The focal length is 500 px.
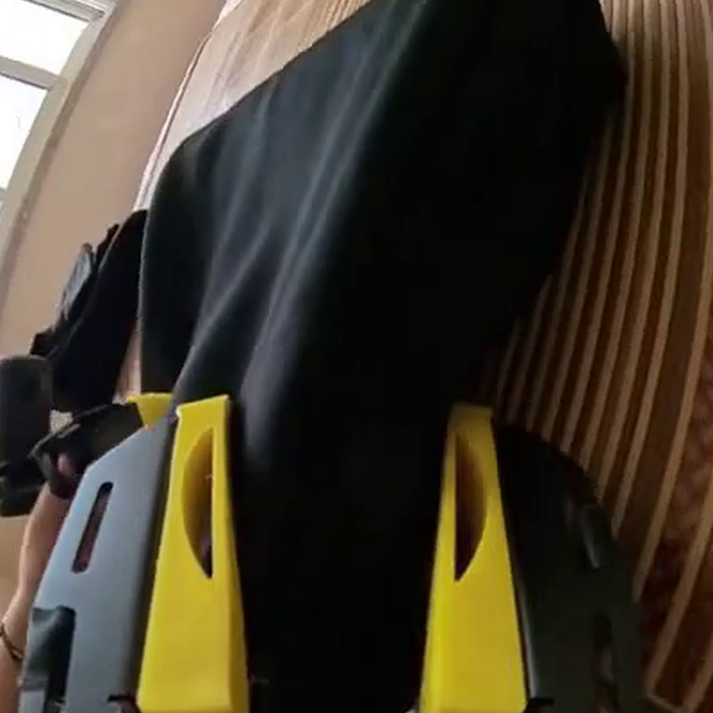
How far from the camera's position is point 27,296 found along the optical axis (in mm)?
1281

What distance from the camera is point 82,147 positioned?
51.77 inches

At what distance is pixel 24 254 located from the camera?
1.26m

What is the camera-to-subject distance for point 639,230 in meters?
0.13

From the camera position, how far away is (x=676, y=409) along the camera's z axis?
0.350 feet

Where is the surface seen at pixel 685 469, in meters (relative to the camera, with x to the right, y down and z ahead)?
(0.077, 0.024, 0.100)

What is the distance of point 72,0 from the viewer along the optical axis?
54.03 inches

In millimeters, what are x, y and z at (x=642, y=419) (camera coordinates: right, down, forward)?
(71, 14, 112)

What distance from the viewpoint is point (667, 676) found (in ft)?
0.28

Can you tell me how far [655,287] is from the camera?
12.0 cm

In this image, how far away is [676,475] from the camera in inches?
4.00

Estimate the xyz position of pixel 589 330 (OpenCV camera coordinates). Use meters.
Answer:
(0.065, -0.008, 0.132)

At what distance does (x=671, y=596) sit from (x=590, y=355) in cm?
6.5

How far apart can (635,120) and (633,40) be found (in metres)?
0.04
